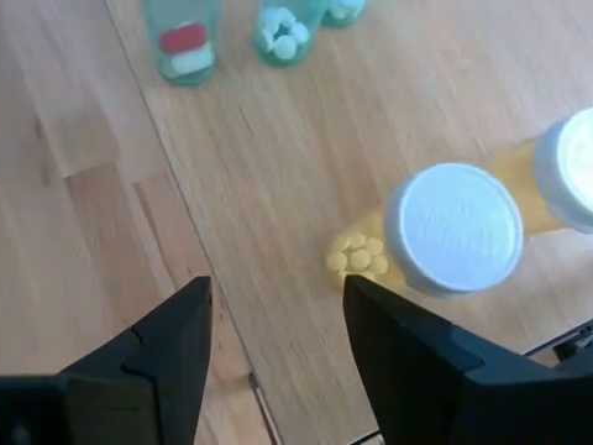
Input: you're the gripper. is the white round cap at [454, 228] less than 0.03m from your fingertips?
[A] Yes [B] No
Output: B
